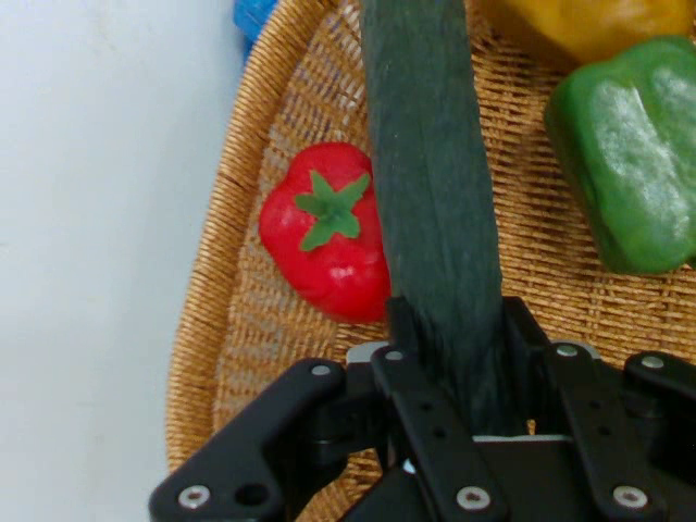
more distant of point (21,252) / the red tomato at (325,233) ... point (21,252)
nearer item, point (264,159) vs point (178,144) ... point (264,159)
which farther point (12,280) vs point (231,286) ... point (12,280)
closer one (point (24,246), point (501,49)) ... point (501,49)
